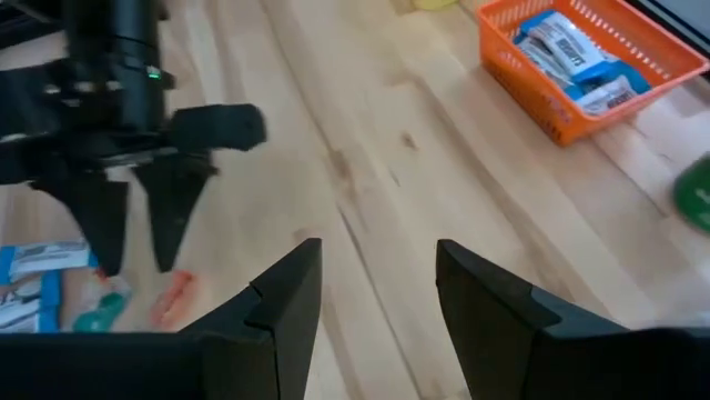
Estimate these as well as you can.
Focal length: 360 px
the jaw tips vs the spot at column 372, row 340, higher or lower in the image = Higher.
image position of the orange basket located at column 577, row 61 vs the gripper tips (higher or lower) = Higher.
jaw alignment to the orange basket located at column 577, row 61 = 7.2 inches to the right, 2.3 inches up.
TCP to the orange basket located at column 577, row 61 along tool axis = 9.4 inches.
